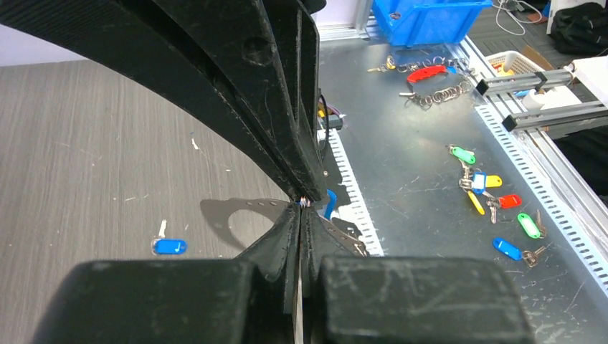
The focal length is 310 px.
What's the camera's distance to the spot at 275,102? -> Roughly 3.9 in.
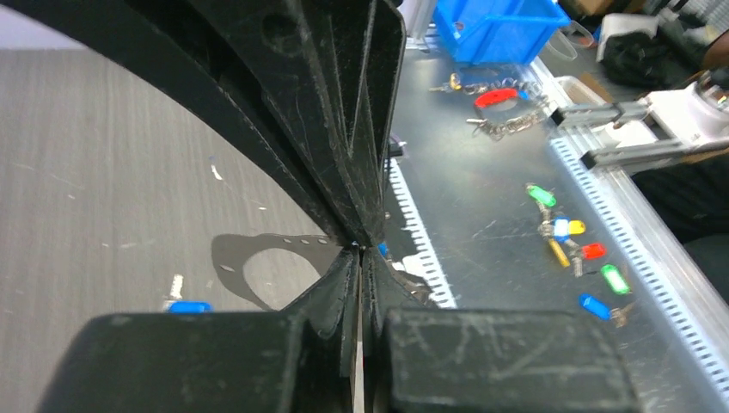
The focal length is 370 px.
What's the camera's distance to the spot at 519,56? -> Roughly 32.4 in.
